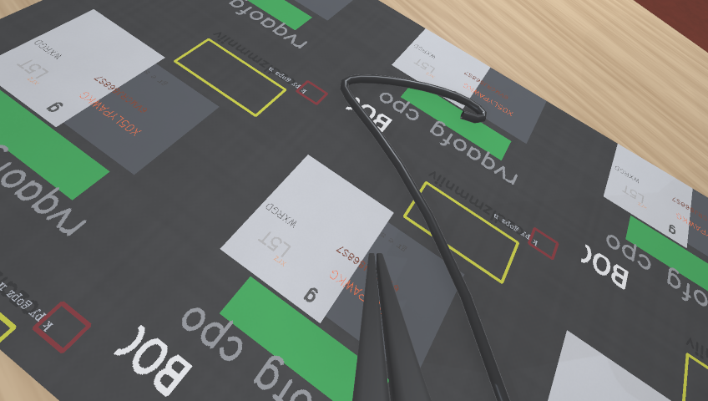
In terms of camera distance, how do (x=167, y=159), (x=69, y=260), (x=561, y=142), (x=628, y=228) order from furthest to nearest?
1. (x=561, y=142)
2. (x=628, y=228)
3. (x=167, y=159)
4. (x=69, y=260)

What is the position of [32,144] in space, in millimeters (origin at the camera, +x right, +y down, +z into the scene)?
(-148, -26, 144)

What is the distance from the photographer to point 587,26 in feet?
0.890

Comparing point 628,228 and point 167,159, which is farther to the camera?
point 628,228

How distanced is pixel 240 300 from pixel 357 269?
5.3 cm

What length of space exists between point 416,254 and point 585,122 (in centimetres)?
16.7

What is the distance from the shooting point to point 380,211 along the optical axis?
6.32 inches

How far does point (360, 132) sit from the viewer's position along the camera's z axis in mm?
179

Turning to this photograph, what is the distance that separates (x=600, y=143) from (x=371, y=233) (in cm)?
17.7

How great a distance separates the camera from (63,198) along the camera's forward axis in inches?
5.37

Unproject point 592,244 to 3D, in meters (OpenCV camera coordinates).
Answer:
(0.134, 0.025, 0.175)

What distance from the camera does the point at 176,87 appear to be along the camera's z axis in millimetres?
170

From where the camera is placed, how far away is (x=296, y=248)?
145 millimetres

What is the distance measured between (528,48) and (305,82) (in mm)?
179

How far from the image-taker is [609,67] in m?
0.251

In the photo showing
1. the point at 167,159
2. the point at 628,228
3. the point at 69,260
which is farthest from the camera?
the point at 628,228

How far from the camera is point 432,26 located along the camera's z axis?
9.20 inches

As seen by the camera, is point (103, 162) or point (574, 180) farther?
point (574, 180)

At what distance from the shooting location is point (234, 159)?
15.8 centimetres

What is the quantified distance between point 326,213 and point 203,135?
7.6 cm

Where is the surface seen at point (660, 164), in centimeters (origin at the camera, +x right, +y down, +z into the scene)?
(21.0, -2.5, 21.4)

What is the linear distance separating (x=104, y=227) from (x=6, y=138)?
66 millimetres
